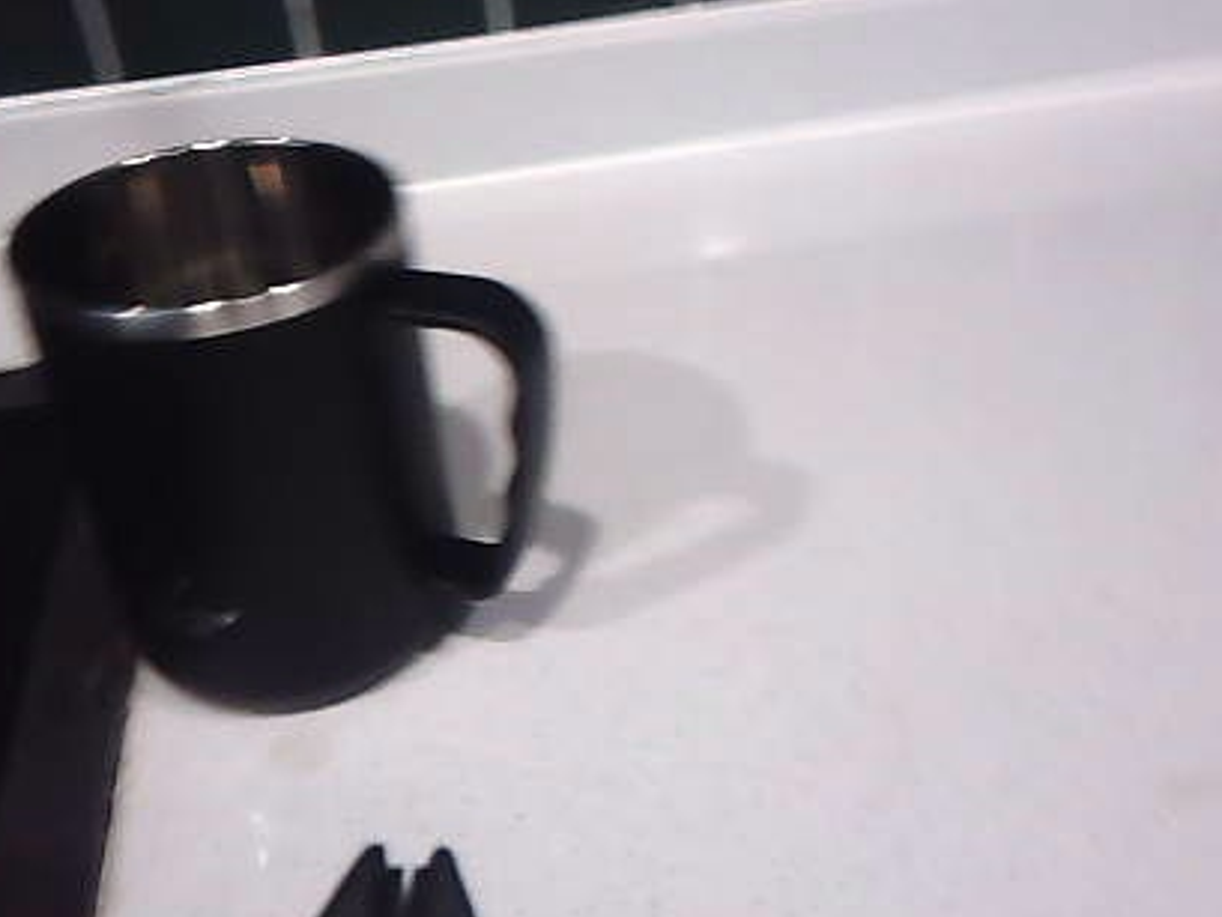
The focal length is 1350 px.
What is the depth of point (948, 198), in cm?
51.2
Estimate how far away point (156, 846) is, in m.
0.29
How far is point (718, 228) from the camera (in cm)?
50.9
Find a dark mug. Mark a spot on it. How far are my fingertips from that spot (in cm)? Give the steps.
Where the fingertips would meet: at (422, 904), depth: about 9.6 cm
Dark mug: at (228, 312), depth: about 25.9 cm
Ahead = object depth - fingertip depth = 25.9 - 9.6 = 16.3 cm
Right of the fingertips: about -5.2 cm
Down from the fingertips: about -4.9 cm
Distance = sqrt(ahead^2 + right^2 + down^2) = sqrt(16.3^2 + (-5.2)^2 + (-4.9)^2) = 17.8 cm
